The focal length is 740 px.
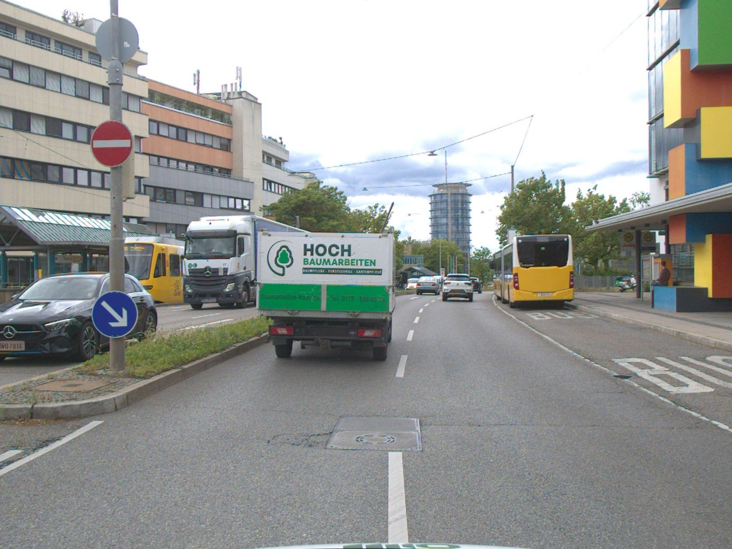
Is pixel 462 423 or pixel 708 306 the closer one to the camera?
pixel 462 423

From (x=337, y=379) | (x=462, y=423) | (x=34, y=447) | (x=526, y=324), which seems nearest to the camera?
(x=34, y=447)

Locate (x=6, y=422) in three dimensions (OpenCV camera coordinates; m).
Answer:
(-3.55, 1.39, 7.29)

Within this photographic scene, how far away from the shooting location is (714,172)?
81.8ft

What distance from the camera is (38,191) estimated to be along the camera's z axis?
204 feet

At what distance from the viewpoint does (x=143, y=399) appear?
885 cm

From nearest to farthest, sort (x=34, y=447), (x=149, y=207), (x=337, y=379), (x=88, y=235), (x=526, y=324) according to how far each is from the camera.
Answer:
1. (x=34, y=447)
2. (x=337, y=379)
3. (x=526, y=324)
4. (x=88, y=235)
5. (x=149, y=207)

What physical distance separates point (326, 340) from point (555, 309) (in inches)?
790

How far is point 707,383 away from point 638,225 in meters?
25.3

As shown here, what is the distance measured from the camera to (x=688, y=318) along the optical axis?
20.7 m

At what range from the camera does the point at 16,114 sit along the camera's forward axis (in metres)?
60.7

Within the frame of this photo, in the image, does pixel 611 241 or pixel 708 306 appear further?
pixel 611 241

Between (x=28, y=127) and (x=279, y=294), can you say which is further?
(x=28, y=127)

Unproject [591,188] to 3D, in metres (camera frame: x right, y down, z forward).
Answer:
(19.76, -7.15, 64.80)

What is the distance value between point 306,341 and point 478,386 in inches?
113

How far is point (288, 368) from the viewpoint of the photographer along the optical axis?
38.4ft

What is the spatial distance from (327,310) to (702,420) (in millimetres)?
5352

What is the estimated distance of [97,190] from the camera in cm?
6804

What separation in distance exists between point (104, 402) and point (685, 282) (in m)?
27.1

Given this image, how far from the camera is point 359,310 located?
36.8 feet

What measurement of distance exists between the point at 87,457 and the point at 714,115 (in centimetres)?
2388

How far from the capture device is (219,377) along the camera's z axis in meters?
10.6

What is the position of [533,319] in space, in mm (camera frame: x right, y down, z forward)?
(5712, 1447, 25200)
